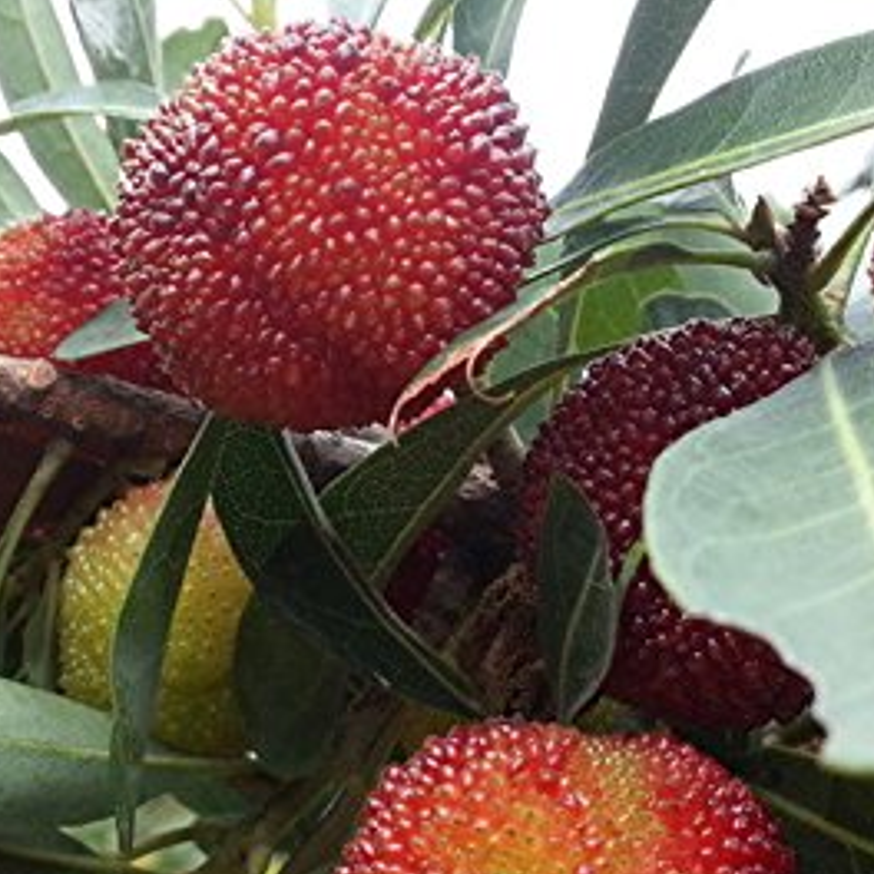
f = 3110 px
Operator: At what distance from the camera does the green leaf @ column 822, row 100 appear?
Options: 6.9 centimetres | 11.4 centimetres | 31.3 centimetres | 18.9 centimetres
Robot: 18.9 centimetres
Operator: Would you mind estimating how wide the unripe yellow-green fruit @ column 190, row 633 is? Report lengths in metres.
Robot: 0.019 metres
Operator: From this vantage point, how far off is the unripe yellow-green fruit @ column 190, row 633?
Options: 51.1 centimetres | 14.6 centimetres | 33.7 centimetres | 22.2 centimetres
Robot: 22.2 centimetres
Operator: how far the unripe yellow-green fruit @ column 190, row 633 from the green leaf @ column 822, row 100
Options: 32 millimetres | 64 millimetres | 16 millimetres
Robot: 64 millimetres
